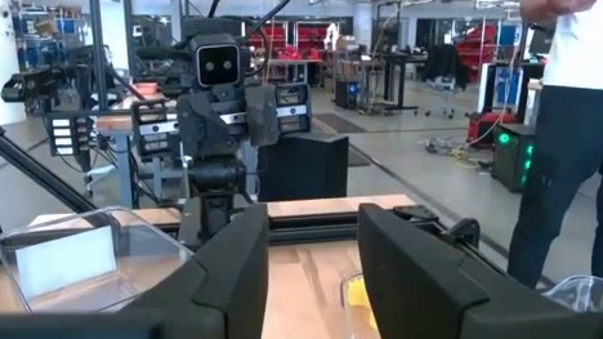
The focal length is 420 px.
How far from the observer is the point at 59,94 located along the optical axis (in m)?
2.17

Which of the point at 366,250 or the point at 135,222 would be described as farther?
the point at 135,222

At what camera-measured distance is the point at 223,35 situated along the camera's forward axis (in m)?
0.44

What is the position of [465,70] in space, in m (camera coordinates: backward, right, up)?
(-5.402, 2.121, 1.291)

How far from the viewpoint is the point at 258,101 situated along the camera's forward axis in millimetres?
413

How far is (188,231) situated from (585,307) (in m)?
0.52

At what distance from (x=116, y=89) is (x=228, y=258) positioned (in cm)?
264.0

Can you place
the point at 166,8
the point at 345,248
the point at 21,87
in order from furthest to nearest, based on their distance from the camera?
the point at 166,8
the point at 21,87
the point at 345,248

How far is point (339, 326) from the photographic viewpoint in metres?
0.49

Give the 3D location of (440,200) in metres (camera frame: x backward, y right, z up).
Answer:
(-3.107, 1.011, -0.222)

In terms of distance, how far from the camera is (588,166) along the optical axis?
1.45 metres

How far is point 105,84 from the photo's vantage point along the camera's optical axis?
81.52 inches

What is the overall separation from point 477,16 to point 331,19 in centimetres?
185.9

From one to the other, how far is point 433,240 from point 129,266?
569 mm

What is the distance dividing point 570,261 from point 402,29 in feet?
12.29

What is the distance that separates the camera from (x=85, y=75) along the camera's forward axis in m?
2.32

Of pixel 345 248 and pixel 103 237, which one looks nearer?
pixel 103 237

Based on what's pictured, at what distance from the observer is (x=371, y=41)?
17.588 ft

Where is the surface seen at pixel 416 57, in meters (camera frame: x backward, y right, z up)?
(-5.354, 1.482, 1.453)

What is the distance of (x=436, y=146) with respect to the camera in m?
4.35

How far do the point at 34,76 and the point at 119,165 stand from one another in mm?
520

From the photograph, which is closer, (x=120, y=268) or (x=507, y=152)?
(x=120, y=268)

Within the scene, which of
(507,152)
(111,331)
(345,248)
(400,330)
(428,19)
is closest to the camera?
(111,331)
